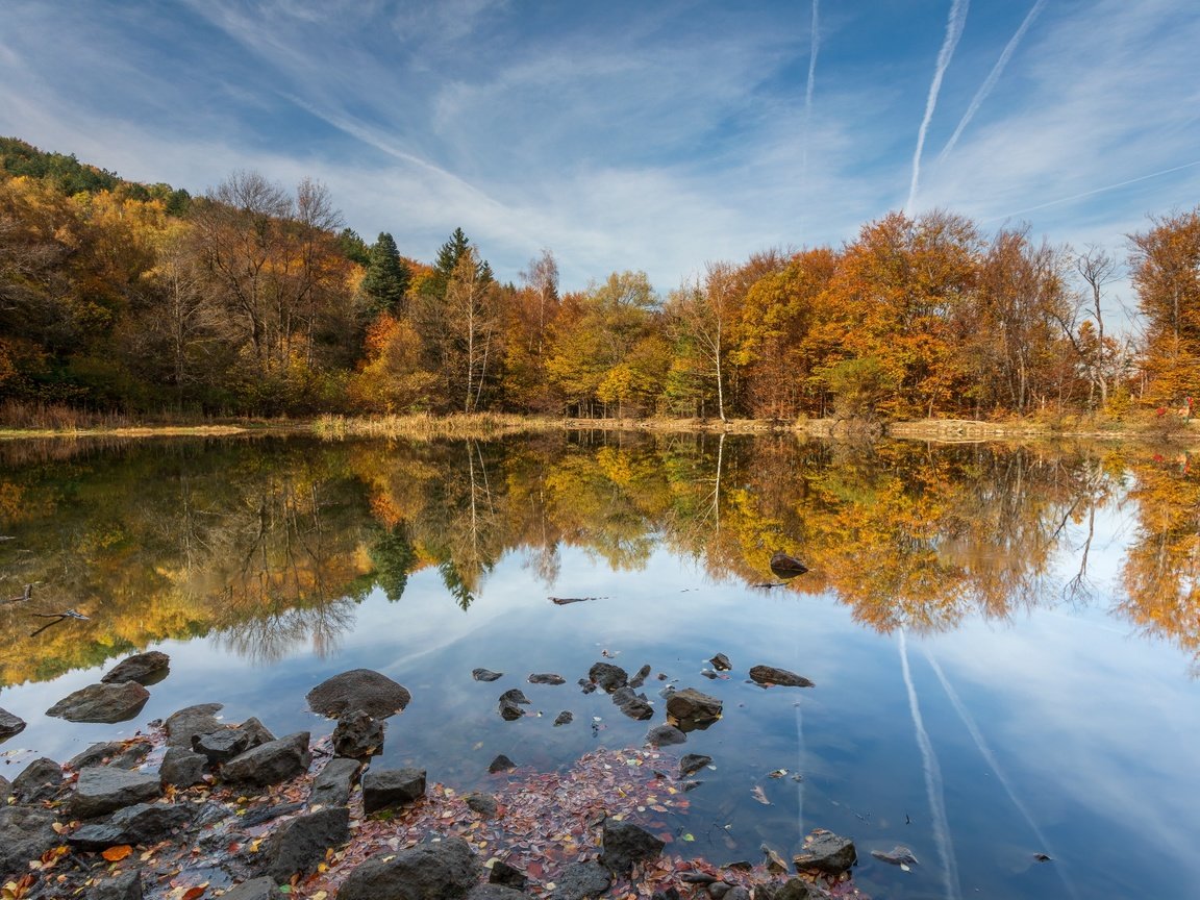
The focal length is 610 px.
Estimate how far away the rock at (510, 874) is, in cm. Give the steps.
Edges: (490, 870), (527, 880)
Real size ≈ 18.4 cm
Apparent size = √((527 − 490)² + (880 − 870)²) = 38 px
Depth = focal length × real size ÷ apparent size = 610 × 18.4 ÷ 38 = 295.4 cm
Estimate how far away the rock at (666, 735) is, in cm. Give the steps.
Edges: (646, 740), (685, 733)
Real size ≈ 27.8 cm
Apparent size = √((685 − 646)² + (740 − 733)²) = 40 px
Depth = focal length × real size ÷ apparent size = 610 × 27.8 ÷ 40 = 423.9 cm
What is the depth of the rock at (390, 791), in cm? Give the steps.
Edges: (362, 793), (426, 786)
Real size ≈ 36.7 cm
Apparent size = √((426 − 362)² + (793 − 786)²) = 64 px
Depth = focal length × real size ÷ apparent size = 610 × 36.7 ÷ 64 = 349.8 cm
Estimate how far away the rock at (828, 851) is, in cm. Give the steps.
Edges: (793, 856), (856, 855)
Real size ≈ 31.1 cm
Apparent size = √((856 − 793)² + (856 − 855)²) = 63 px
Depth = focal length × real size ÷ apparent size = 610 × 31.1 ÷ 63 = 301.1 cm
